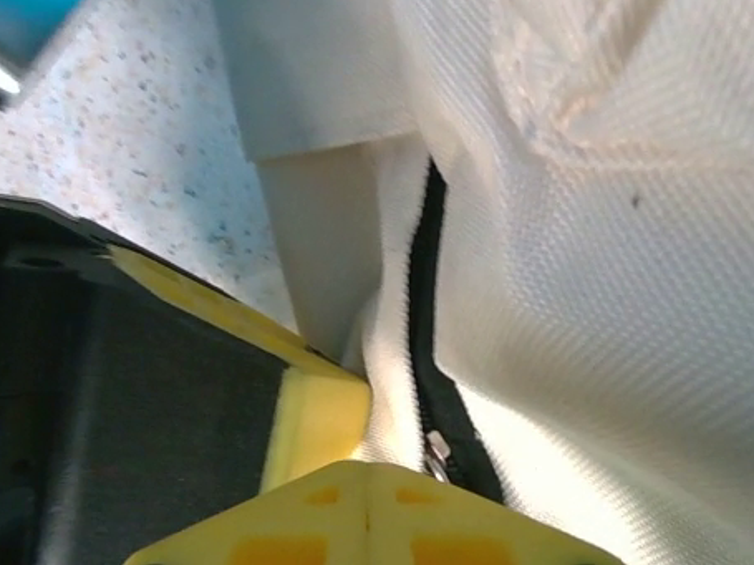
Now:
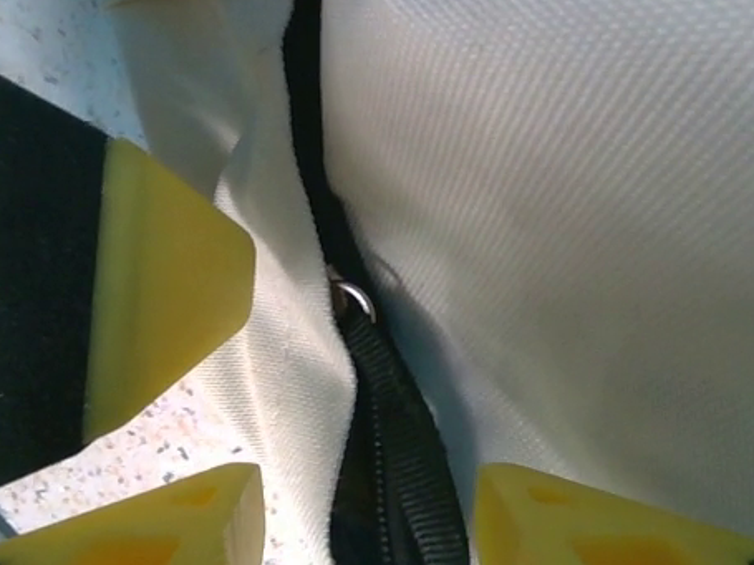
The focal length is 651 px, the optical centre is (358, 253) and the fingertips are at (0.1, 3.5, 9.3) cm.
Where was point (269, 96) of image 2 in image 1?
[392, 272]
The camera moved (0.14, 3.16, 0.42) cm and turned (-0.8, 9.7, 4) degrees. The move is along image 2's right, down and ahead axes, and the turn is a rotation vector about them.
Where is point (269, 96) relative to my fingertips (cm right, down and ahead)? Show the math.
Match in image 1: (392, 272)
Lens distortion: small
Corrected for the turn = (392, 272) rotated by (0.8, -9.7, -4) degrees = (282, 264)
Parallax in y = 264 - 96 = 168 px
Pixels from centre = 264 - 253 = 11 px
Depth = (focal length * move down - pixels from centre * move ahead) / parallax = (651 * 3.16 - 11 * 0.42) / 168 = (2057.16 - 4.62) / 168 = 2052.54 / 168 = 12.2 cm
Right of the camera = (x - centre x) * depth / focal length = (269 - 358) * 12.2 / 651 = -1.7 cm
Down from the camera = (y - centre y) * depth / focal length = (96 - 253) * 12.2 / 651 = -2.9 cm
From the fingertips = (right, down, depth) - fingertips = (-1.7, -2.9, 12.2) - (0.1, 3.5, 9.3) = (-1.8, -6.4, 2.9) cm
If I closed now, would that point be between the fingertips? no
